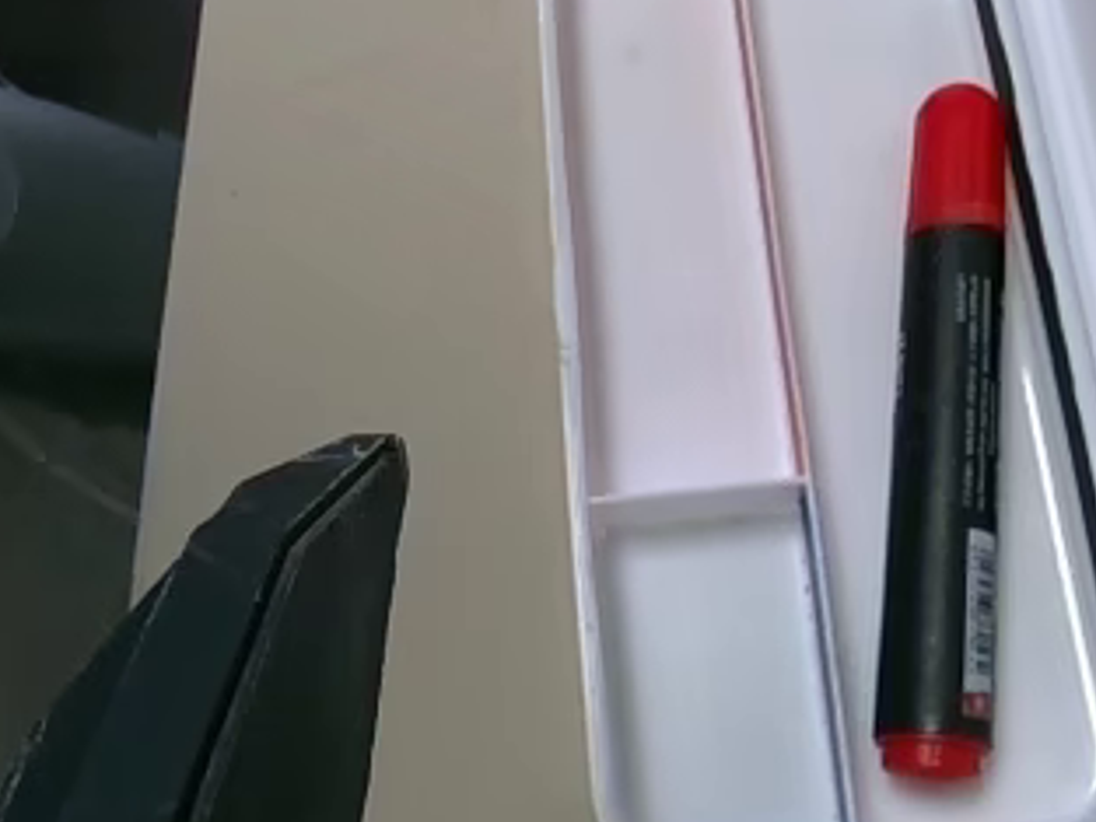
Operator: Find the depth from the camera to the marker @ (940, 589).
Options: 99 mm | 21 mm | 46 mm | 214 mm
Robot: 214 mm
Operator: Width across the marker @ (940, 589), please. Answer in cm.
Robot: 1.6 cm.
